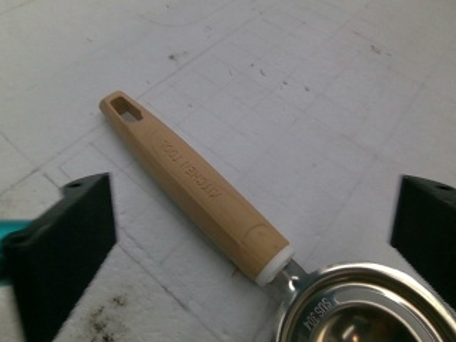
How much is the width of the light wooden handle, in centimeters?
Maybe 2.1 cm.

